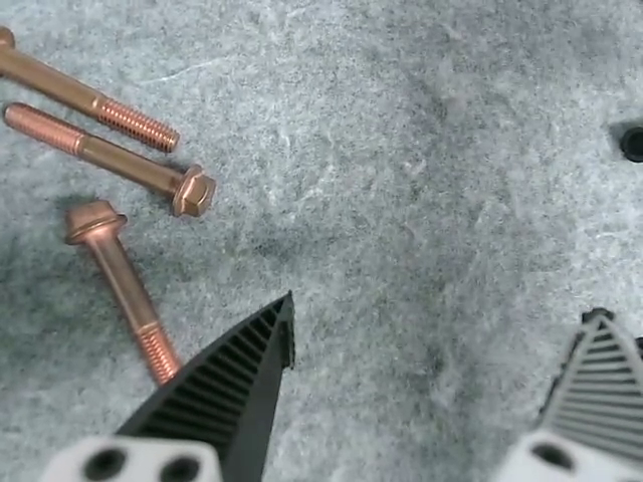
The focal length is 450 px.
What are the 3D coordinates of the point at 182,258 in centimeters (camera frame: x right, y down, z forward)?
(-5.2, 0.7, 16.8)

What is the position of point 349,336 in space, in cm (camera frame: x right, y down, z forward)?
(1.1, 3.8, 17.8)

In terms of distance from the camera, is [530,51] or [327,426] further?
[530,51]

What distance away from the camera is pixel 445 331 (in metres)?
0.189

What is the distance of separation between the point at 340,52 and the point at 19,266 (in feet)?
0.499

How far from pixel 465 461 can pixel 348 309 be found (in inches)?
2.97

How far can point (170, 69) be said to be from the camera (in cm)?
18.2

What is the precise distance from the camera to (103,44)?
0.177m

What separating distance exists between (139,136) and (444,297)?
13.7 cm

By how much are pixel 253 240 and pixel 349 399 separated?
7.1 centimetres

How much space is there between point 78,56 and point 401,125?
133mm

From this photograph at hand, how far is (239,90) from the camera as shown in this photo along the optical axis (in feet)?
0.614

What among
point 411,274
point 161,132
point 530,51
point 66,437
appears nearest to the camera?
point 66,437

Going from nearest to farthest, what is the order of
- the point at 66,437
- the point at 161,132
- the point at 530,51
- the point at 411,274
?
1. the point at 66,437
2. the point at 161,132
3. the point at 411,274
4. the point at 530,51

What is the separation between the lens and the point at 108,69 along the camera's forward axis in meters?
0.176

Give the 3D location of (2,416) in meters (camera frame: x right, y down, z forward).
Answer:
(-0.103, 0.057, 0.145)

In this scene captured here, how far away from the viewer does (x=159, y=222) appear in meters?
0.169

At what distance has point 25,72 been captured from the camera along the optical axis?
161 mm

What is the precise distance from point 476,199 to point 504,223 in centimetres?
1.7

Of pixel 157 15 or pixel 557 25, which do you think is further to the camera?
pixel 557 25

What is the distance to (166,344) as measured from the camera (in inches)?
6.20

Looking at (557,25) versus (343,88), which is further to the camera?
(557,25)

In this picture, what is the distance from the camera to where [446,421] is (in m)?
0.181
